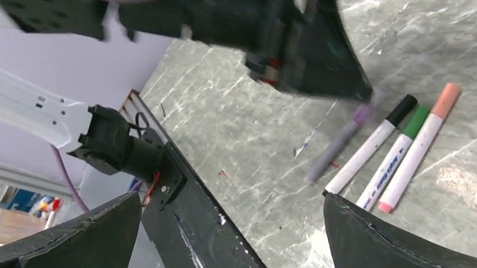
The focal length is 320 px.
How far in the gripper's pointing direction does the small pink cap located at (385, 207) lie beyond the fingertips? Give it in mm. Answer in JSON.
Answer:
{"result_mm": 65}
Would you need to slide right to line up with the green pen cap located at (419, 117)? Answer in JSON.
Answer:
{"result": true}
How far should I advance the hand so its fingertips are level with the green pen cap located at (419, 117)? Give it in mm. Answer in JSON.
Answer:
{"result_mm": 130}
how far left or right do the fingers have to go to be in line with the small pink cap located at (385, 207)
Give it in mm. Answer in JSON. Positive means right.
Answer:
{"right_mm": 127}
